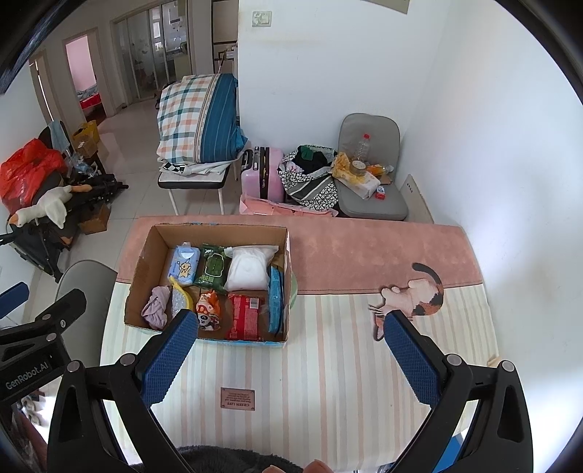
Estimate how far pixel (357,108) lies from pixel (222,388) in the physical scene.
128.9 cm.
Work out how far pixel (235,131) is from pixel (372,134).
73.7 cm.
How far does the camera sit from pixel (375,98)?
91.8 cm.
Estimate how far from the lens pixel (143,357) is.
6.6 cm.
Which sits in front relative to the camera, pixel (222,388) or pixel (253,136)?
Pixel (222,388).
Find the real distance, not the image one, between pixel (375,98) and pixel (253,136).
71.0 cm.
